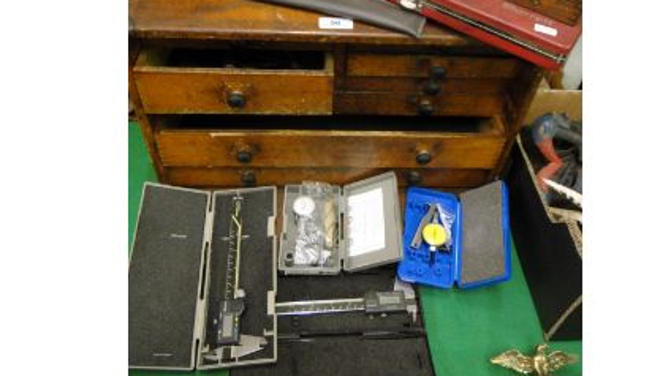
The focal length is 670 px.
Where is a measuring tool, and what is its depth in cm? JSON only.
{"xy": [231, 283], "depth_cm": 93.0}
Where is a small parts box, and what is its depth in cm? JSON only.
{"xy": [341, 226], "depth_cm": 99.8}
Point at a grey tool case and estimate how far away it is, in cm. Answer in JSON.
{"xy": [200, 278], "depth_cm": 93.5}
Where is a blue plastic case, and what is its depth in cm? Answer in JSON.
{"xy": [462, 229], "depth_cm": 101.7}
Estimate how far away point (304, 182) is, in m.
1.029
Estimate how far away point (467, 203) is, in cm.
103.8
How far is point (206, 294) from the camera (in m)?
0.919
